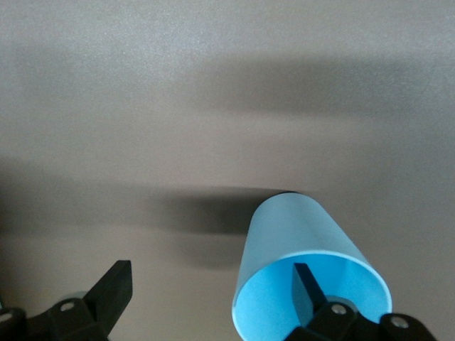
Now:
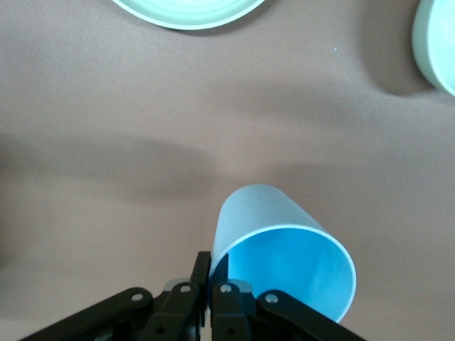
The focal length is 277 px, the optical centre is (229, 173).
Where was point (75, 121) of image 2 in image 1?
[118, 135]
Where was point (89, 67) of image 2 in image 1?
[132, 51]
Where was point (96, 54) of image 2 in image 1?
[141, 28]
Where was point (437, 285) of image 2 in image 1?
out of view
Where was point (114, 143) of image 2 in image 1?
[174, 162]
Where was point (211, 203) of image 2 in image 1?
hidden
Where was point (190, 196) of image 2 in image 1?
hidden
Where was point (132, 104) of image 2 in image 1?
[199, 101]
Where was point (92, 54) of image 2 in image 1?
[135, 29]
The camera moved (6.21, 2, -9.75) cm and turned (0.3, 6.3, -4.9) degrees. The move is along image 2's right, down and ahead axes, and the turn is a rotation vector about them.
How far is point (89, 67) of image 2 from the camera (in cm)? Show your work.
In image 1: (132, 51)
Lens distortion: small
Corrected for the turn = (132, 51) rotated by (-0.3, -6.3, 4.9) degrees = (108, 38)
Disparity in y = 38 - 67 = -29 px
Pixels from centre = 38 - 173 = -135 px
Depth = (focal length × move down - pixels from centre × move ahead) / disparity = (277 × 2 - (-135) × (-9.75)) / (-29) = (554 - 1316.25) / (-29) = -762.25 / (-29) = 26.3 cm
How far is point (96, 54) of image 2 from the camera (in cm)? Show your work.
In image 1: (141, 28)
Lens distortion: small
Corrected for the turn = (141, 28) rotated by (-0.3, -6.3, 4.9) degrees = (120, 16)
Disparity in y = 16 - 54 = -38 px
Pixels from centre = 16 - 173 = -157 px
Depth = (focal length × move down - pixels from centre × move ahead) / disparity = (277 × 2 - (-157) × (-9.75)) / (-38) = (554 - 1530.75) / (-38) = -976.75 / (-38) = 25.7 cm
